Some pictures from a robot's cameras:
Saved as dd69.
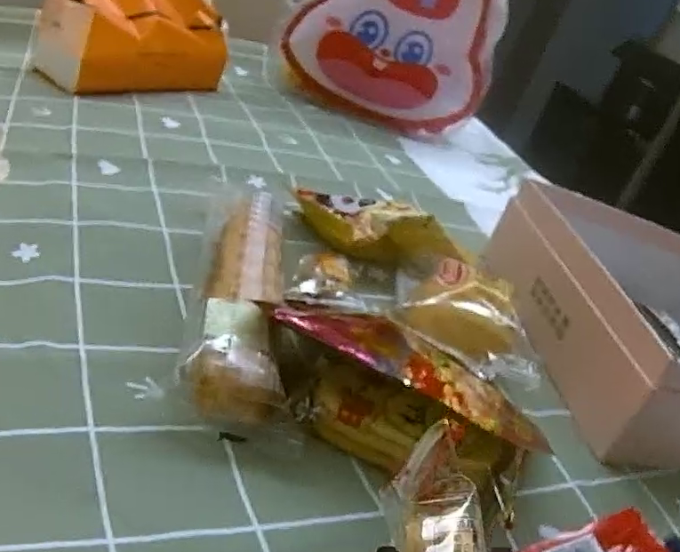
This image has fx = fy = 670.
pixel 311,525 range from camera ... 22.0cm
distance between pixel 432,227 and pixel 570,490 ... 17.8cm
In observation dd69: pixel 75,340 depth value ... 26.1cm
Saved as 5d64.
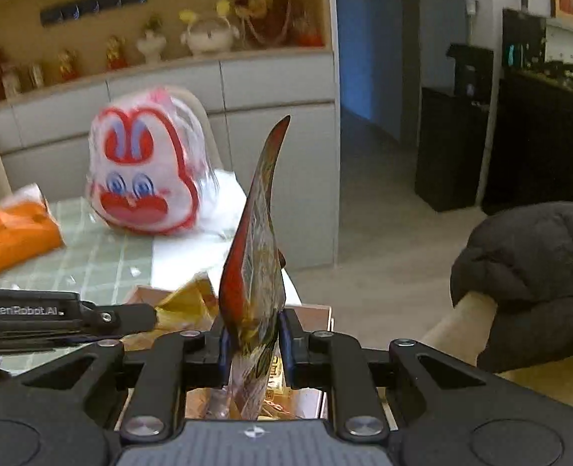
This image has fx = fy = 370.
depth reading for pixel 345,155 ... 290.3cm
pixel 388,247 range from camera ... 187.9cm
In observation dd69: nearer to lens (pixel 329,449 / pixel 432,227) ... pixel 329,449
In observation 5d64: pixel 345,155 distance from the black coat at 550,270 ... 261.6cm
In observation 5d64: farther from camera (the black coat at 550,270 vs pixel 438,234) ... pixel 438,234
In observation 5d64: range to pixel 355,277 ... 168.9cm
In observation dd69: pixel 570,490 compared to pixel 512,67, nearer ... pixel 570,490
